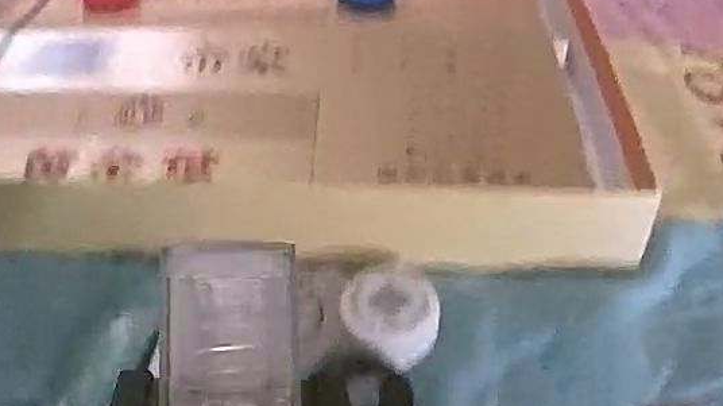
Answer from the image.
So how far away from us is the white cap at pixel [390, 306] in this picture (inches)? Looks like 9.2 in.
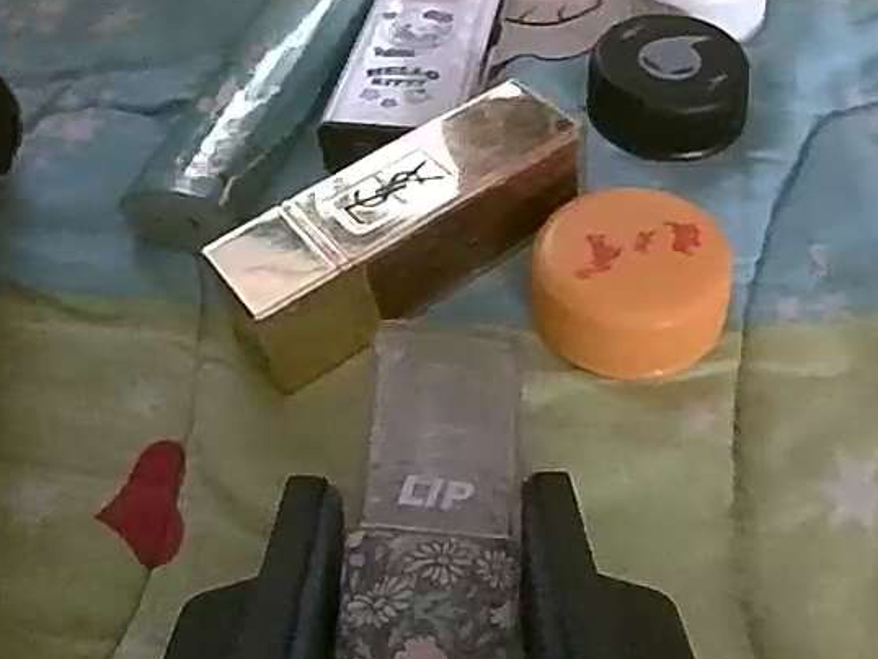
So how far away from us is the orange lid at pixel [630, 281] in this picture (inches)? Looks like 5.5 in.
